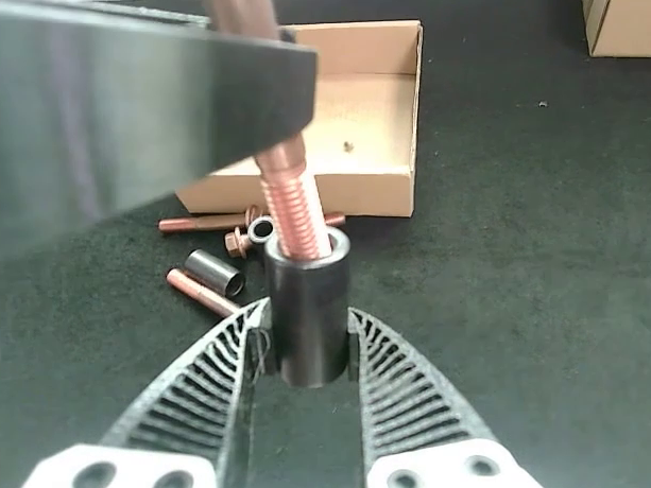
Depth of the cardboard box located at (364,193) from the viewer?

28.4cm

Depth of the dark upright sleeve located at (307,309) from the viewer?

11.4cm

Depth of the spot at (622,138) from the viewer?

31.3cm

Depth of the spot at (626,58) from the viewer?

35.6cm

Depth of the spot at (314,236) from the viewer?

10.6cm

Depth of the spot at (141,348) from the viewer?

27.8cm

